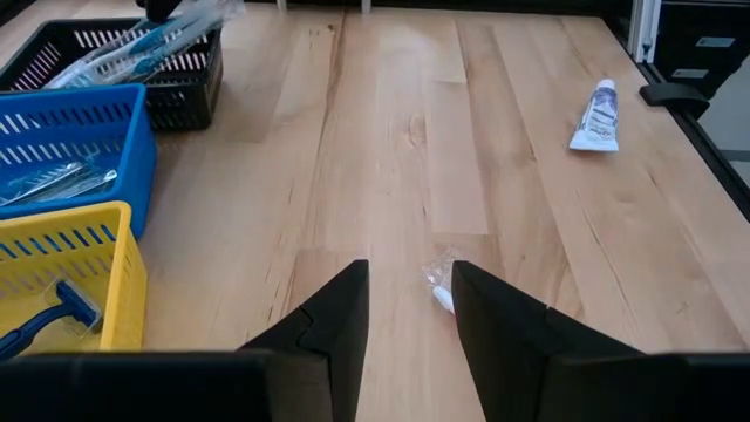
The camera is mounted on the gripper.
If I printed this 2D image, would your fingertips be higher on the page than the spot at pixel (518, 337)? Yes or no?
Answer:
Yes
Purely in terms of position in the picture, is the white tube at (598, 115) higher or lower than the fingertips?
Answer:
Higher
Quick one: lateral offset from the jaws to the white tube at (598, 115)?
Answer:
Right by 7.3 inches
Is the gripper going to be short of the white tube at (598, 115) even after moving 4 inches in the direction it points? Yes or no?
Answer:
Yes
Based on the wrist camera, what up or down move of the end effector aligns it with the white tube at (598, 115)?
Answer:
Up by 0.9 inches
